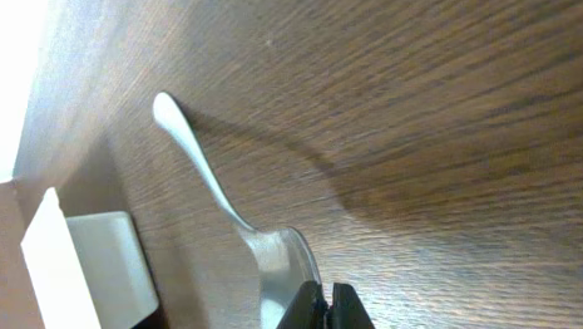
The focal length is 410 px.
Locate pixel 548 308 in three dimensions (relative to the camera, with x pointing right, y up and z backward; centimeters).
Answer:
(6.0, -3.3, -9.0)

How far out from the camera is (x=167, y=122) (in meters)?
0.234

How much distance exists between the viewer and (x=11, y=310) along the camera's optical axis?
1068 mm

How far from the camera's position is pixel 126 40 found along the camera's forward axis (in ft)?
0.841

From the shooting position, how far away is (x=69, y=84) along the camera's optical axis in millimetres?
391

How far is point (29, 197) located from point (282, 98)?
880 mm

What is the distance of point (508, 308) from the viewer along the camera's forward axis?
9.8 cm

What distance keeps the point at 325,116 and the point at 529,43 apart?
0.066m

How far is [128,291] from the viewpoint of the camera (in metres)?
0.307

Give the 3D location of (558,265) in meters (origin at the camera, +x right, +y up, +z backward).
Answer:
(0.059, -0.022, -0.086)

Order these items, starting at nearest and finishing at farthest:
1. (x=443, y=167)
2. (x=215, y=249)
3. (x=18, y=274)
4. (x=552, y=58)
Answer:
(x=552, y=58)
(x=443, y=167)
(x=215, y=249)
(x=18, y=274)

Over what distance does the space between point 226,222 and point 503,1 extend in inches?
6.26

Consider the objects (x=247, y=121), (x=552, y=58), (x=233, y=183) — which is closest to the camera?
(x=552, y=58)

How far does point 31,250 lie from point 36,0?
30.3 centimetres

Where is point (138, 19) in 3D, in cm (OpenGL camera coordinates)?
(-8.5, 8.2, -23.3)

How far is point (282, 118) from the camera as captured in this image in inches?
5.94

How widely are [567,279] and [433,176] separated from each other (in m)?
0.038

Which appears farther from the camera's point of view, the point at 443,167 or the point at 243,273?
the point at 243,273

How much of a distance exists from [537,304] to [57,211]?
0.287m

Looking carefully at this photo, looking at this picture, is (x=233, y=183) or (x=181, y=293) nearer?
(x=233, y=183)

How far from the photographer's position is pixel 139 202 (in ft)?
1.010

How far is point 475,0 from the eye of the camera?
0.283 ft

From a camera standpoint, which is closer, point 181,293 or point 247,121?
point 247,121
